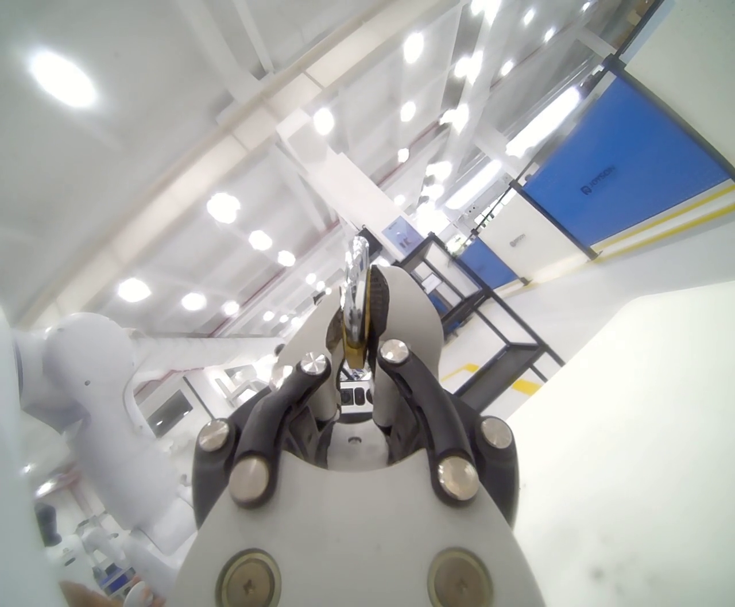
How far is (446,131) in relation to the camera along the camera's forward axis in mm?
4894

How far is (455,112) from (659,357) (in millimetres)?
5478

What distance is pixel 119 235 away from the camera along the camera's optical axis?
2.695 metres

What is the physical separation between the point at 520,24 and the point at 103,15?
519.9 cm

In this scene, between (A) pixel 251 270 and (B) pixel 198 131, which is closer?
(B) pixel 198 131

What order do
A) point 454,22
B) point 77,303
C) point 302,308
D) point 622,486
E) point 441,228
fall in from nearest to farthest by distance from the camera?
point 622,486 → point 77,303 → point 454,22 → point 441,228 → point 302,308

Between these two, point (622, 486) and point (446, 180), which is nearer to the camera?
point (622, 486)

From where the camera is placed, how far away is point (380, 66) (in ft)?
11.046

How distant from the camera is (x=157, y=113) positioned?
2337mm

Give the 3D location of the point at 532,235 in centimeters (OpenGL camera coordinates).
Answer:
(197.6, 64.9, -325.1)

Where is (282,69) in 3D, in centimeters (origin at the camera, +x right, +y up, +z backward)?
(-86.8, 225.7, -273.7)

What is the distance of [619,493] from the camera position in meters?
0.256

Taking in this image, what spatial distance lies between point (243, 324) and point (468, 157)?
18.528 feet

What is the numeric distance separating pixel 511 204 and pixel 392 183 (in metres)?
2.442

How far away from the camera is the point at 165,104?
2322 mm

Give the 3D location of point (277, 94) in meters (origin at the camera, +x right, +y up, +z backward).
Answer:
(-0.903, 1.978, -2.724)

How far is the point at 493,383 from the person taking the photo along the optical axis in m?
1.075

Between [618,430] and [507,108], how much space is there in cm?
658.6

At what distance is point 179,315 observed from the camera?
426.2cm

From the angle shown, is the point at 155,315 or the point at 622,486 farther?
the point at 155,315

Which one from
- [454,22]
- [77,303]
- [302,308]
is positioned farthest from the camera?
[302,308]

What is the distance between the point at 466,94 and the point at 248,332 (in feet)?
19.421

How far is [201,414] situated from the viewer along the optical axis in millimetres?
4239
